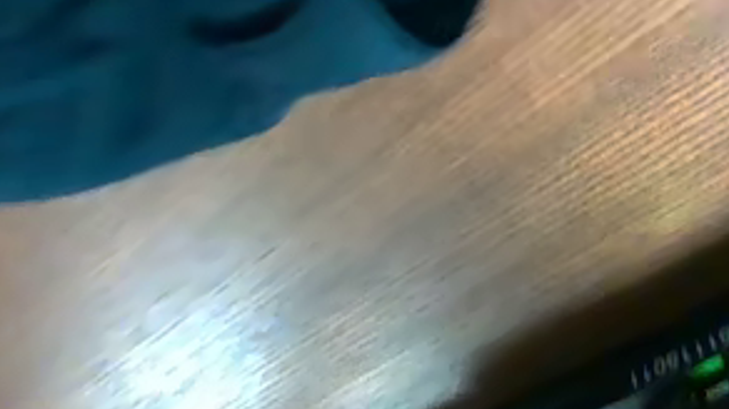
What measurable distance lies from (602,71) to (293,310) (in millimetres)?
126

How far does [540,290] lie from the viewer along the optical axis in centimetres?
24.2

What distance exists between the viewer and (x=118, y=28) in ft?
0.727

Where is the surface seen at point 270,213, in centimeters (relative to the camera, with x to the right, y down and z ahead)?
(-2.7, 0.3, 24.7)

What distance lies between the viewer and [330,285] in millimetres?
258

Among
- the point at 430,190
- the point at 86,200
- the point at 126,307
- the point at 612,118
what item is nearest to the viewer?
the point at 612,118

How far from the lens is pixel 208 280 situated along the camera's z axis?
0.266 m

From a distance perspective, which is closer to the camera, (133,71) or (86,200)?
(133,71)

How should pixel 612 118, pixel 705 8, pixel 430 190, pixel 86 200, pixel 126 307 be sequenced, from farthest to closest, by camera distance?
pixel 126 307 → pixel 86 200 → pixel 430 190 → pixel 612 118 → pixel 705 8

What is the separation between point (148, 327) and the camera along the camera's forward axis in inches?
11.14

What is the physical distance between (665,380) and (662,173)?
57 mm

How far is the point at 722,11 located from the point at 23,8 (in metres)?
0.181

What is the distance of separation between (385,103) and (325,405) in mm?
122

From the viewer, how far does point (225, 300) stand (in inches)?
10.62

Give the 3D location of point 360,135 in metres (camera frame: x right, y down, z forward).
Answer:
(0.000, -0.019, 0.226)

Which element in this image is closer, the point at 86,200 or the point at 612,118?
the point at 612,118

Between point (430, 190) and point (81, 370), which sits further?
point (81, 370)

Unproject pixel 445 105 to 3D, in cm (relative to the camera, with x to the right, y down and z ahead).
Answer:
(2.2, -2.6, 21.5)

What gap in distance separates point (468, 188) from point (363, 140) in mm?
32

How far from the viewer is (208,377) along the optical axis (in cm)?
29.2

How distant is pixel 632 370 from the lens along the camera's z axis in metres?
0.230

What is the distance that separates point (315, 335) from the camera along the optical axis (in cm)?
27.0

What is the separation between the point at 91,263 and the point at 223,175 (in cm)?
6.2
